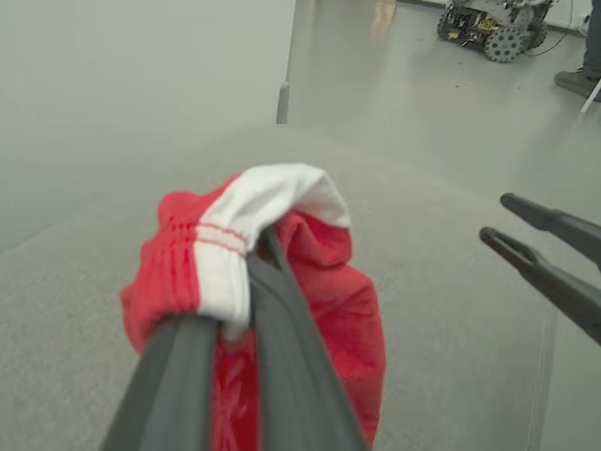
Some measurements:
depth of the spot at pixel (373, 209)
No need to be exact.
0.52 meters.

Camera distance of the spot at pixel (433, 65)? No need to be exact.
2.46 meters.

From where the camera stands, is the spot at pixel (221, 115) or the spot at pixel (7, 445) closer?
The spot at pixel (7, 445).

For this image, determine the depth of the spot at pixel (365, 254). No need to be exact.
0.45 meters.

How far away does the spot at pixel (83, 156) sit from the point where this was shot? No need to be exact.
0.67 meters.

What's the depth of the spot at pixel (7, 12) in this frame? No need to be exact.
0.45 meters.

